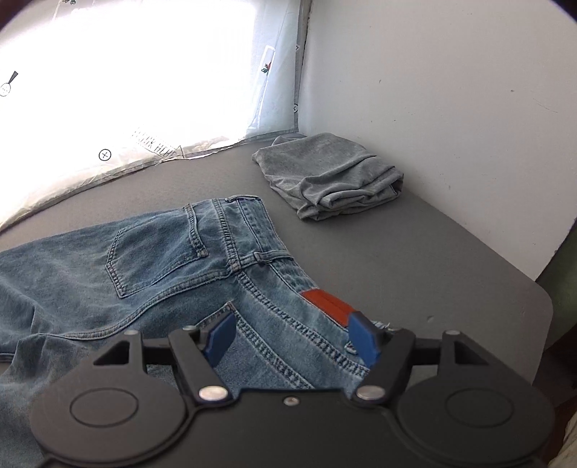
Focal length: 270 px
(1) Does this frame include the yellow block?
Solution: no
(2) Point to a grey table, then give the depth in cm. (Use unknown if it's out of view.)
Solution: (450, 259), 38.3 cm
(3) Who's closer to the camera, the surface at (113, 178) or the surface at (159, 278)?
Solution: The surface at (113, 178) and the surface at (159, 278) differ in depth, and the closer of them is the surface at (159, 278).
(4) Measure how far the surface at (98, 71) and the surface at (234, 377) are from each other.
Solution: The surface at (234, 377) lies at a distance from the surface at (98, 71) of about 56.2 cm.
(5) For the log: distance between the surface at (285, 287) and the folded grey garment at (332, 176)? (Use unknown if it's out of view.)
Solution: From the surface at (285, 287) to the folded grey garment at (332, 176) it is 25.5 cm.
